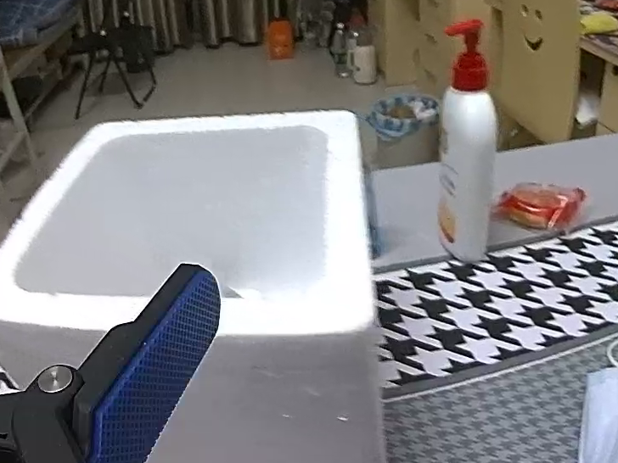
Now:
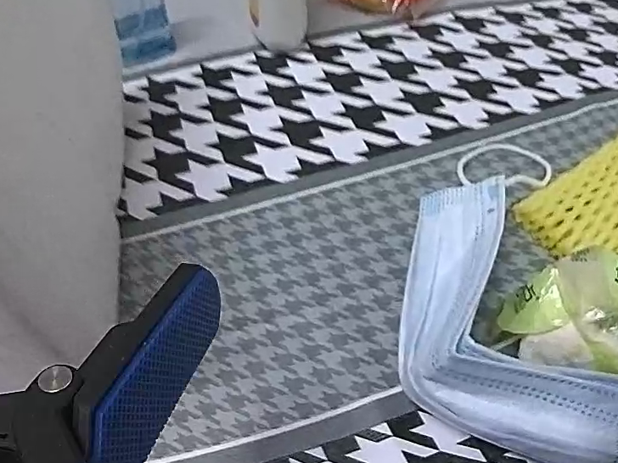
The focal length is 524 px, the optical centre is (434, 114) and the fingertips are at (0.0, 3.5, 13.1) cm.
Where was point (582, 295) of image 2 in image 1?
out of view
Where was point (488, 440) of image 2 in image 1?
out of view
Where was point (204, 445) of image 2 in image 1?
out of view
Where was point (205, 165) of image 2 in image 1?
[429, 351]
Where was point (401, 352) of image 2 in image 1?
out of view
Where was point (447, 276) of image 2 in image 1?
[609, 424]
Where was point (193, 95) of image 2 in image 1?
[406, 295]
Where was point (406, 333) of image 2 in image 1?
[584, 459]
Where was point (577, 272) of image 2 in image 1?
out of view
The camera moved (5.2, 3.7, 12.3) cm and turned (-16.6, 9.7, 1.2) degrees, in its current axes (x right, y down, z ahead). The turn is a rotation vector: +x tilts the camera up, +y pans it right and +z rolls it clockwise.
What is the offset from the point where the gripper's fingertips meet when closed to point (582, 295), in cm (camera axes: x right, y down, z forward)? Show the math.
In image 1: out of view, so can't triangulate
Estimated depth ≈ 16.5 cm
Right of the camera ≈ 5.0 cm
Down from the camera ≈ 6.1 cm
From the fingertips = (right, down, depth) − fingertips = (5.0, 6.1, 16.5) − (0.0, 3.5, 13.1) = (5.0, 2.6, 3.4) cm
Is that point where the fingertips would close? no
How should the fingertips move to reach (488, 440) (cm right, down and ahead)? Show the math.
In image 1: out of view, so can't triangulate
Estimated depth ≈ 14.8 cm
Right of the camera ≈ 1.8 cm
Down from the camera ≈ 10.8 cm
From the fingertips = (right, down, depth) − fingertips = (1.8, 10.8, 14.8) − (0.0, 3.5, 13.1) = (1.8, 7.3, 1.7) cm
Is that point where the fingertips would close? no
